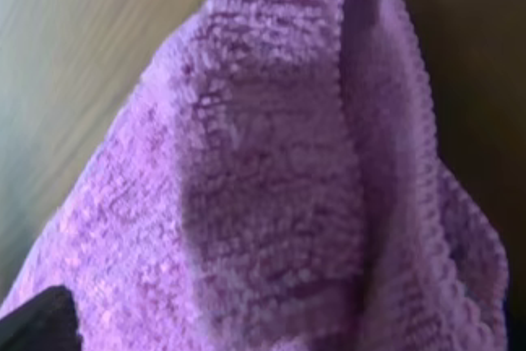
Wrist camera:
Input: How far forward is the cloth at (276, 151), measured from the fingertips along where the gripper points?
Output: 0.6 centimeters
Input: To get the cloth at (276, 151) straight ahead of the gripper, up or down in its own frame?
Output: up
